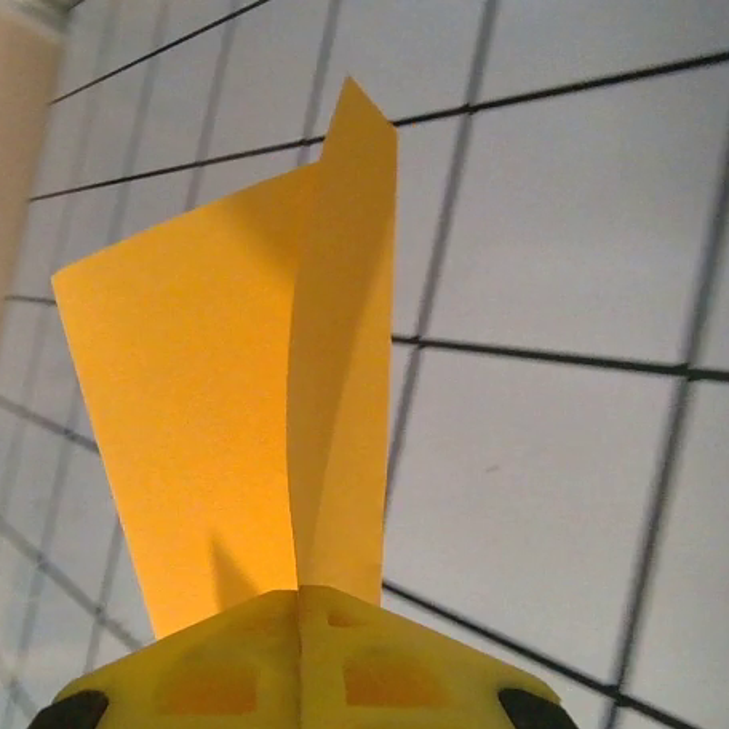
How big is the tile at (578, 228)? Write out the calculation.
Real size ≈ 9.5 cm
Edges: (554, 349), (608, 88)
Apparent size = √((608 − 554)² + (349 − 88)²) = 267 px
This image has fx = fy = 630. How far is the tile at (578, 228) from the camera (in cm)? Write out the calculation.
Depth = focal length × real size / apparent size = 630 × 9.5 / 267 = 22.4 cm
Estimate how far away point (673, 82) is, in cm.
20.6
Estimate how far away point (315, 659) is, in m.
0.069
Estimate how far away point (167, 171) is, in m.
0.443
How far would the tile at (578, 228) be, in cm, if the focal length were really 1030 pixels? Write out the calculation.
Depth = focal length × real size / apparent size = 1030 × 9.5 / 267 = 36.6 cm
